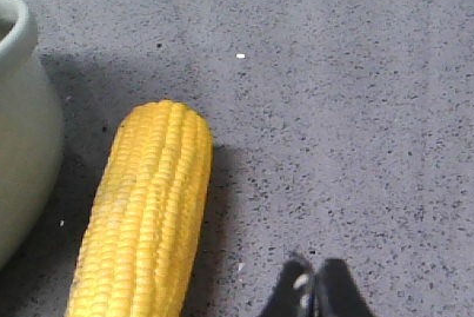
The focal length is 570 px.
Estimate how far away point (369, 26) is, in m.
0.433
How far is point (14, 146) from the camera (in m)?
0.262
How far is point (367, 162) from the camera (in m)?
0.326
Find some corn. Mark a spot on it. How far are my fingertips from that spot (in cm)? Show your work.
Where the fingertips would meet: pixel (317, 299), depth ≈ 11.7 cm
Corn: pixel (138, 250), depth ≈ 23.6 cm
Ahead = object depth - fingertip depth = 23.6 - 11.7 = 11.9 cm
Right of the fingertips ≈ -7.2 cm
Down from the fingertips ≈ 1.2 cm
Straight-line distance = sqrt(ahead^2 + right^2 + down^2) = sqrt(11.9^2 + (-7.2)^2 + 1.2^2) = 14.0 cm
